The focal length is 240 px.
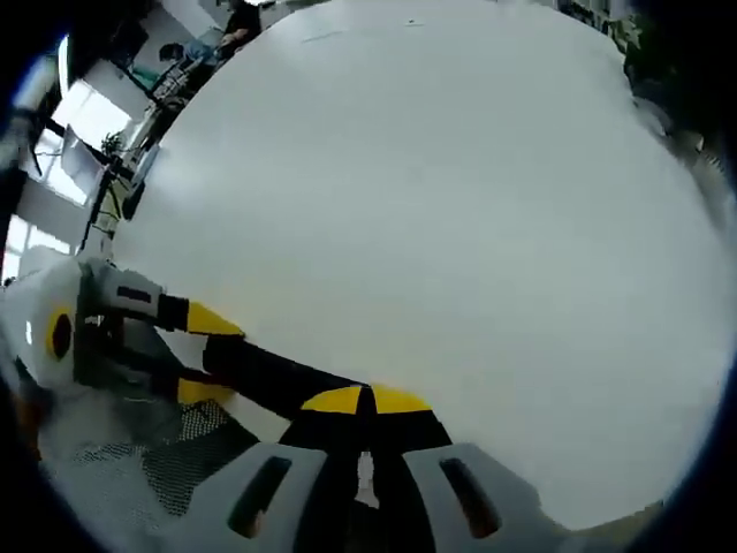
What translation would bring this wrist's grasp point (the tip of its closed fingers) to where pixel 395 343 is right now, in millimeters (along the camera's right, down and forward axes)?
(5, -16, 11)

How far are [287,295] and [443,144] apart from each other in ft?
0.543

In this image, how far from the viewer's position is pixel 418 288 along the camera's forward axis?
0.144 m

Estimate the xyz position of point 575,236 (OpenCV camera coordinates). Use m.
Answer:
(0.143, -0.028, 0.121)

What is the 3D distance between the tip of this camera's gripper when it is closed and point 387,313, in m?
0.037

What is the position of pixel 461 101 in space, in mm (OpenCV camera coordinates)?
(86, -162, 170)

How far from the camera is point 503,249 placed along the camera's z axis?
135 mm

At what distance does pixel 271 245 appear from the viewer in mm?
184

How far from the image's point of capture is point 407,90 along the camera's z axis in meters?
0.189

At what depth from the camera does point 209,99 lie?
0.375 meters

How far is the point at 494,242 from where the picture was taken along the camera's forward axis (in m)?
0.138

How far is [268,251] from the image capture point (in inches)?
7.21

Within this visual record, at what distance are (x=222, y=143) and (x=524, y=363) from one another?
41.2 centimetres

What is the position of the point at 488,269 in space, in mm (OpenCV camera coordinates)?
(73, -5, 135)

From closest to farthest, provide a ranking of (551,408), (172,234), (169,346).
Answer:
1. (551,408)
2. (169,346)
3. (172,234)

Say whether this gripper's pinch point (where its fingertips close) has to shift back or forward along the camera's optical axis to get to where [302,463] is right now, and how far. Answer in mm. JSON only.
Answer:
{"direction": "back", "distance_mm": 78}

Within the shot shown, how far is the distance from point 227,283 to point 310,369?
112 mm

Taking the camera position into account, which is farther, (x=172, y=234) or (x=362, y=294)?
(x=172, y=234)

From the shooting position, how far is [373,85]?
0.204m

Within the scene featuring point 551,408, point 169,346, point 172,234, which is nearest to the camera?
point 551,408

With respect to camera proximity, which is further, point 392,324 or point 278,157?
point 278,157

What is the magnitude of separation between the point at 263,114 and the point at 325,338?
0.296 meters

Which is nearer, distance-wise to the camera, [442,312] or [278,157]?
[442,312]

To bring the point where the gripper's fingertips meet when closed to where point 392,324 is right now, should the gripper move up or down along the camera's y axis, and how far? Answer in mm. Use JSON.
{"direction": "up", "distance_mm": 27}

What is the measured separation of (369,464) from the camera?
0.119m
